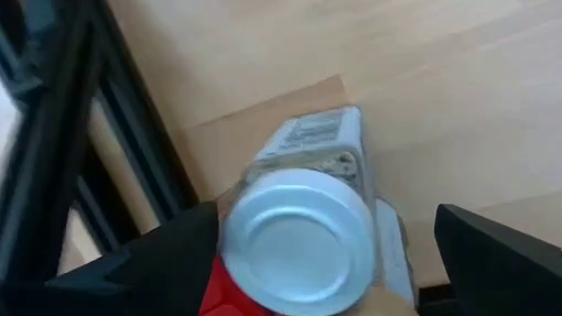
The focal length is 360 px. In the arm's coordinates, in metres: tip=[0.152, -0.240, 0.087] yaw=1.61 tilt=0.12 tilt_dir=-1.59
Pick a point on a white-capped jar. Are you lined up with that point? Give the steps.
White-capped jar: pixel (298, 236)
Spot straight below the gripper: (318, 220)
Offset right in the image ≈ -0.006 m
Offset up in the image ≈ -0.002 m
Image right, in the arm's axes = (cos(yaw), sin(yaw)) = (cos(1.61), sin(1.61)) = (-0.039, 0.999)
Image up, in the arm's axes = (-sin(yaw), cos(yaw)) = (-0.999, -0.039)
Move = offset right * image right + offset up * image up = -0.006 * (-0.039, 0.999) + (-0.002) * (-0.999, -0.039) = (0.002, -0.006) m
Target = tip + move = (0.152, -0.240) + (0.002, -0.006) = (0.154, -0.246) m
Distance to move = sqrt(0.002^2 + (-0.006)^2) = 0.006 m
Lined up (within 0.02 m)? 0.006 < 0.02, so yes
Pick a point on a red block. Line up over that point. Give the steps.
Red block: pixel (227, 314)
Spot straight below the gripper: (318, 220)
Offset right in the image ≈ -0.037 m
Offset up in the image ≈ -0.057 m
Image right, in the arm's axes = (cos(yaw), sin(yaw)) = (cos(1.61), sin(1.61)) = (-0.039, 0.999)
Image up, in the arm's axes = (-sin(yaw), cos(yaw)) = (-0.999, -0.039)
Move = offset right * image right + offset up * image up = -0.037 * (-0.039, 0.999) + (-0.057) * (-0.999, -0.039) = (0.058, -0.035) m
Target = tip + move = (0.152, -0.240) + (0.058, -0.035) = (0.210, -0.275) m
Distance to move = sqrt(0.058^2 + (-0.035)^2) = 0.068 m
Lined up to begin with (within 0.02 m)? 0.068 >= 0.02, so no
